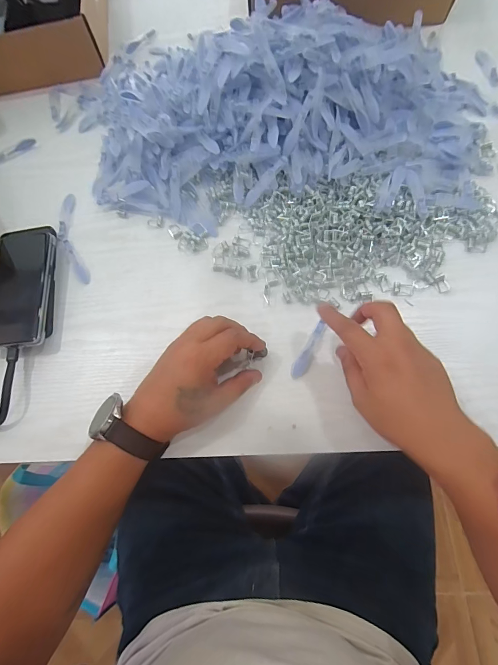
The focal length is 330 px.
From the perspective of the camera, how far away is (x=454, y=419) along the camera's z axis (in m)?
0.286

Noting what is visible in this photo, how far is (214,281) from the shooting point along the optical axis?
426 mm

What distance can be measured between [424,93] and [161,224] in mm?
409

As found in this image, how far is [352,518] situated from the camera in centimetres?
47.2

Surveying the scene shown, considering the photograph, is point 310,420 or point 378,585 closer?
point 310,420

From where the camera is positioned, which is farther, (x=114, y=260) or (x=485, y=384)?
(x=114, y=260)

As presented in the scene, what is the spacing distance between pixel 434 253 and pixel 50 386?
0.494m

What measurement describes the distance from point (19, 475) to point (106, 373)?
0.542m

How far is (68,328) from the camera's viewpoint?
41.2 centimetres

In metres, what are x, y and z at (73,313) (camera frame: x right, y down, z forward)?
(-0.226, -0.023, 0.420)

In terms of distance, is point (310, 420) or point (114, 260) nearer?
point (310, 420)

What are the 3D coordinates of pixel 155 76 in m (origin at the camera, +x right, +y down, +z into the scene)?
(-0.142, -0.382, 0.512)

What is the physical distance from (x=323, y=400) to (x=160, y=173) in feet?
1.231

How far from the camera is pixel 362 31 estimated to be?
474 mm

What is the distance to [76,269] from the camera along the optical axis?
1.447 feet

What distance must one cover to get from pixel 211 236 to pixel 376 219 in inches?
8.33

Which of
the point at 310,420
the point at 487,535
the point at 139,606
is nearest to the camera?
the point at 487,535

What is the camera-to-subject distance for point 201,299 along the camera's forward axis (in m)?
0.419

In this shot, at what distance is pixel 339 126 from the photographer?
0.464 m

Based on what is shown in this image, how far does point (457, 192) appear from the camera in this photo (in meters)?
0.446

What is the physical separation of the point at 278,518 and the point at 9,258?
1.922 ft

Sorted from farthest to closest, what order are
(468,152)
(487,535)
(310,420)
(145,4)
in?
(145,4), (468,152), (310,420), (487,535)

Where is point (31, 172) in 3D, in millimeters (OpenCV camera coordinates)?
(-332, -241, 507)
